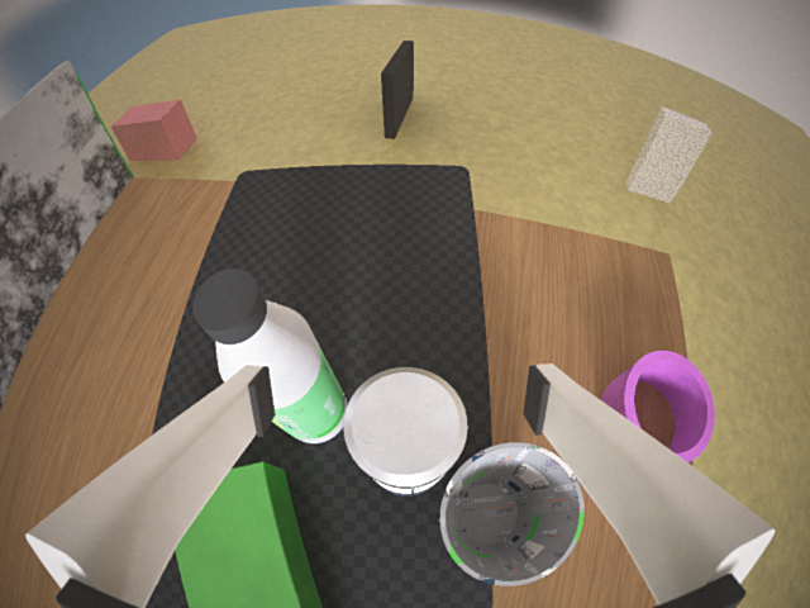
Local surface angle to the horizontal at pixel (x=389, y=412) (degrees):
0
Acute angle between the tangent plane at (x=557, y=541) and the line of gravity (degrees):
8
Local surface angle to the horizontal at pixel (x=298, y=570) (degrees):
90
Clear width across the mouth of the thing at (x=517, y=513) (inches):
3.0
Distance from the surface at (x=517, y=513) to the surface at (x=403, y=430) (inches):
6.2
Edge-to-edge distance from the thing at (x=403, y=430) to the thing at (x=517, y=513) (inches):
0.2
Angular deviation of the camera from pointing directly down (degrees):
31
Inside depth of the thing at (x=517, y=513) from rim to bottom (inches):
3.1
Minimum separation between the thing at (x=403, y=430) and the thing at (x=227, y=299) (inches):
1.2
